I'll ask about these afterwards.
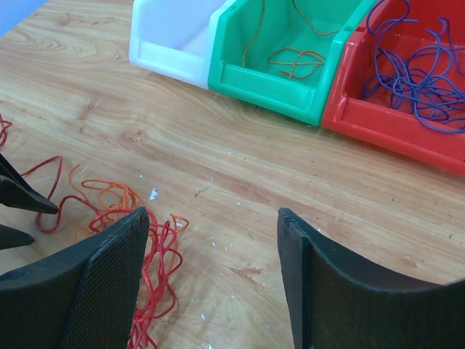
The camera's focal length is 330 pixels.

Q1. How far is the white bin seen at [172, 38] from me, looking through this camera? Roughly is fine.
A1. The depth of the white bin seen at [172, 38] is 410 mm.

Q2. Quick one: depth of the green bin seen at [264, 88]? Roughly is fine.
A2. The green bin seen at [264, 88] sits 294 mm from the camera.

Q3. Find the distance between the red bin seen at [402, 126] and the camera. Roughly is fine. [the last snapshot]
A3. The depth of the red bin seen at [402, 126] is 241 mm.

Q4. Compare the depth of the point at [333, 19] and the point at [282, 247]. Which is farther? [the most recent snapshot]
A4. Of the point at [333, 19] and the point at [282, 247], the one farther from the camera is the point at [333, 19].

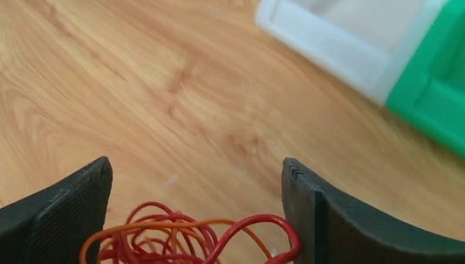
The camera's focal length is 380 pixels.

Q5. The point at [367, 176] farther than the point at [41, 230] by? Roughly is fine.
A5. The front-to-back separation from the point at [41, 230] back to the point at [367, 176] is 163 mm.

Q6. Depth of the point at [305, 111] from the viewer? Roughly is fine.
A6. The distance from the camera to the point at [305, 111] is 281 mm.

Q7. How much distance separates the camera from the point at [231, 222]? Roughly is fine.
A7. From the lens, the point at [231, 222] is about 250 mm away.

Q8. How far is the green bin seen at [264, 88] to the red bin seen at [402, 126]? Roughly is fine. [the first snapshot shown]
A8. A string stretched from the green bin seen at [264, 88] to the red bin seen at [402, 126] would measure 117 mm.

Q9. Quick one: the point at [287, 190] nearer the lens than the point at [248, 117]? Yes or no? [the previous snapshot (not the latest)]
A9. yes

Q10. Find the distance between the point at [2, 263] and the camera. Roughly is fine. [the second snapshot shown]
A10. The depth of the point at [2, 263] is 69 mm.

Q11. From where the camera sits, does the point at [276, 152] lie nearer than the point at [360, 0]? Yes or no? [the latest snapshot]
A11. yes

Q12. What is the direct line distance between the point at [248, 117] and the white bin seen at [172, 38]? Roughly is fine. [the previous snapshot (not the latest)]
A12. In the real scene, the point at [248, 117] and the white bin seen at [172, 38] are separated by 164 mm, point to point.

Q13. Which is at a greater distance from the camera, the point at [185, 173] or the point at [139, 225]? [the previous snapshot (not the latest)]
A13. Of the point at [185, 173] and the point at [139, 225], the one farther from the camera is the point at [185, 173].

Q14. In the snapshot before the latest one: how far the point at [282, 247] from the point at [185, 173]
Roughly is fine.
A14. Measured in 3D, the distance from the point at [282, 247] to the point at [185, 173] is 188 mm.

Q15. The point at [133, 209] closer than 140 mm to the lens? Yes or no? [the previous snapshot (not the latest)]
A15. no

